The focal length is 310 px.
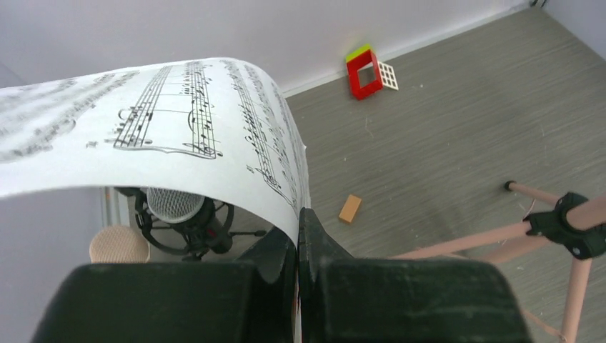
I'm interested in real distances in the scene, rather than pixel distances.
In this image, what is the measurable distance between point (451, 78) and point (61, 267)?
0.862 m

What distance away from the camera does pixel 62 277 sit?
502 mm

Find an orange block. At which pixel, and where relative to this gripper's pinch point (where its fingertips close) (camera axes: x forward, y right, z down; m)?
(349, 209), offset (0.427, 0.090, 0.048)

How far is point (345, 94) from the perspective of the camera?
727 millimetres

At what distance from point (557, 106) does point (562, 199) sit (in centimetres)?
48.9

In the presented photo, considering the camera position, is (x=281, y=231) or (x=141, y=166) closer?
(x=141, y=166)

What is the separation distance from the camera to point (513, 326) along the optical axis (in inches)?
1.18

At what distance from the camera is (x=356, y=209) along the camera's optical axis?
1.889ft

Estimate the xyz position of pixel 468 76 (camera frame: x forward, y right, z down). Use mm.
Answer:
(710, 384, -226)

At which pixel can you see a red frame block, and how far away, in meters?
[364,71], 0.747 meters

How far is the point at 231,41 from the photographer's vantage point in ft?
1.979

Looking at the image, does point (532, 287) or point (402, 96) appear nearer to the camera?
point (532, 287)

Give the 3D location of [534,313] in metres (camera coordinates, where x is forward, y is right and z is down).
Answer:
(0.486, 0.369, 0.223)

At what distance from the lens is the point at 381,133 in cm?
66.8

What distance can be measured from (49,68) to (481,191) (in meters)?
0.808

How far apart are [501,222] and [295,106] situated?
1.584 ft

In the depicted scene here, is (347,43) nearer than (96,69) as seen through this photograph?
No

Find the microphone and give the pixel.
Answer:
[175,207]

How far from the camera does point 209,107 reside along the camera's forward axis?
0.355 feet

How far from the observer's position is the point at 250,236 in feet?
1.963
